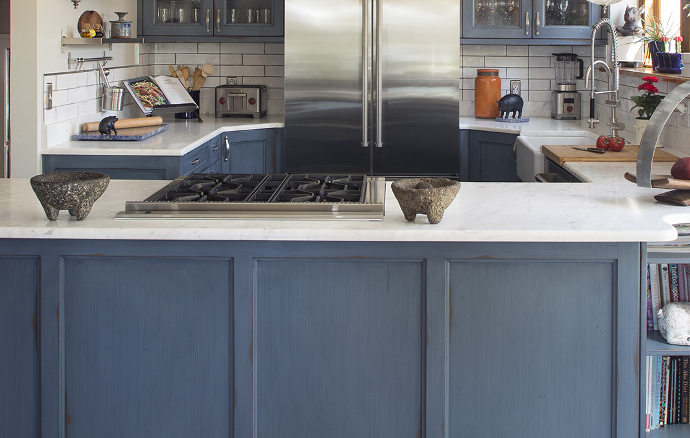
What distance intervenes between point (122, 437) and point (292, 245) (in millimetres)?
704

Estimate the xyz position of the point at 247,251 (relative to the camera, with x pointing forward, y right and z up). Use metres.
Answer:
(2.39, -0.26, -0.09)

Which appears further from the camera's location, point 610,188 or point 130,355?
point 610,188

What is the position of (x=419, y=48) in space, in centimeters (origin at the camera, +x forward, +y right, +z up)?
(536, 45, 102)

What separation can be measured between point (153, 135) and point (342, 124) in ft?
4.07

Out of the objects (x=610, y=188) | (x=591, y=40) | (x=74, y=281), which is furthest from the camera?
(x=591, y=40)

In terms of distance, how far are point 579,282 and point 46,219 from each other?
1.45 metres

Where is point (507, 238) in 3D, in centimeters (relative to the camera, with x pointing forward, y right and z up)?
(231, 41, -5)

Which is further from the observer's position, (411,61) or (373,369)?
(411,61)

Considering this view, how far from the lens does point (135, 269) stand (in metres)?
2.40

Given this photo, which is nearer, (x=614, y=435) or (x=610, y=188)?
(x=614, y=435)

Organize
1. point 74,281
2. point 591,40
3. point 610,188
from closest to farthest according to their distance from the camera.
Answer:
point 74,281, point 610,188, point 591,40

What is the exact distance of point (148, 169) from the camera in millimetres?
4236

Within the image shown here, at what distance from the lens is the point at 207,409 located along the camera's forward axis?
2.45m

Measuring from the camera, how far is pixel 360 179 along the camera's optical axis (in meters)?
3.04

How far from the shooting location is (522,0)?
549cm

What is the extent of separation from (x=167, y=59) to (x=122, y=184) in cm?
311

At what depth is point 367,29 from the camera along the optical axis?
17.4ft

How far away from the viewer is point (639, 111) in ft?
14.6

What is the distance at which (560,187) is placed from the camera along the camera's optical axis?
2.98 metres

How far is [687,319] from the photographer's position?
9.27 feet

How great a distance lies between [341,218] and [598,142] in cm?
217

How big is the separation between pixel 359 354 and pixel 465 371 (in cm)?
29
